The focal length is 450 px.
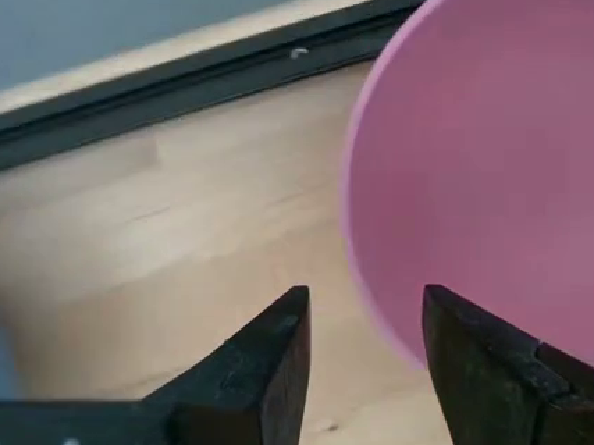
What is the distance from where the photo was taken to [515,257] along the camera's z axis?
0.618 ft

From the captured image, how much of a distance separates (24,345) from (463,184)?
216 millimetres

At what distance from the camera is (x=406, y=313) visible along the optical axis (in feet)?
0.50

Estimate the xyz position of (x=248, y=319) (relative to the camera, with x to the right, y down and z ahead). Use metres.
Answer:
(-0.023, 0.046, 0.216)

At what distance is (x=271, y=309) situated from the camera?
0.09 metres

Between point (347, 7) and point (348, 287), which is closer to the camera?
point (347, 7)

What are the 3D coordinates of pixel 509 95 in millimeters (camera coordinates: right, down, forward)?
(83, -50, 171)

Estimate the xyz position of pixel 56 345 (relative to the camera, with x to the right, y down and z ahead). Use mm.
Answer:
(-114, 59, 221)

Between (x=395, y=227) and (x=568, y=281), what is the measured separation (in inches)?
3.28

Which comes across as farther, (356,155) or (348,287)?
(348,287)

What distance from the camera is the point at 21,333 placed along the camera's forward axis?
22.0 cm

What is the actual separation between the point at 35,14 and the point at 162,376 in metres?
0.17

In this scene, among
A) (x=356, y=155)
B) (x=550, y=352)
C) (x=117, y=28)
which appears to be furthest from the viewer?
(x=117, y=28)

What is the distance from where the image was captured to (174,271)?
212mm

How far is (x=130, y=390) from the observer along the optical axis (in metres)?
0.23

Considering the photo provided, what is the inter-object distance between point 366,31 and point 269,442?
0.16m

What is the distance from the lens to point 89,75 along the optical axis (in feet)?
0.63

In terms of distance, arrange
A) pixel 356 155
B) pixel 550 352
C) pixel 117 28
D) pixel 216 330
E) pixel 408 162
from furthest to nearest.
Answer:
pixel 216 330
pixel 117 28
pixel 408 162
pixel 356 155
pixel 550 352

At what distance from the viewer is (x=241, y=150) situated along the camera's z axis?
0.20 meters

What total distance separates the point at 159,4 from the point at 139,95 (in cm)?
3.8

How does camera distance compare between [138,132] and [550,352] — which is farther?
[138,132]

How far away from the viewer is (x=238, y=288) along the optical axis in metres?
0.21

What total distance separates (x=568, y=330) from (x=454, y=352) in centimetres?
12.1
